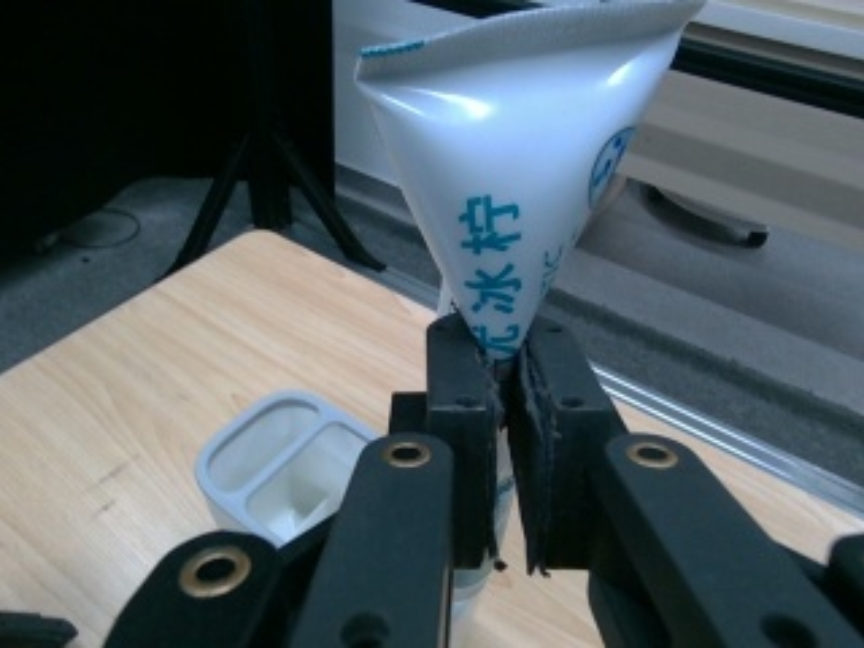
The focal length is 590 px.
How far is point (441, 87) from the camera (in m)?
0.075
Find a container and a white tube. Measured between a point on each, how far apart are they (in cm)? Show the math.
Container: pixel (279, 473), depth ≈ 29.5 cm
White tube: pixel (519, 149), depth ≈ 7.6 cm
Offset in the image plane ≈ 13.5 cm
Depth offset = 29.5 − 7.6 = 21.9 cm
Straight-line distance = √(offset in the image plane² + depth offset²) = √(13.5² + 21.9²) = 25.7 cm
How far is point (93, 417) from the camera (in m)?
0.440
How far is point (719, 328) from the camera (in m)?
1.491
